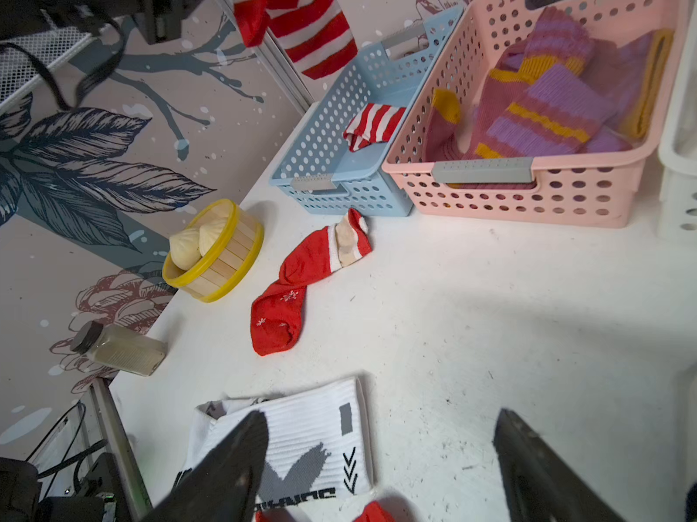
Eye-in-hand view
To bring the pink basket at x=587, y=185 to the middle of the view, should the image content be dragged right or left? Left.
If this photo were rotated 180 degrees, which side would the pink basket at x=587, y=185 be on, right or left? Left.
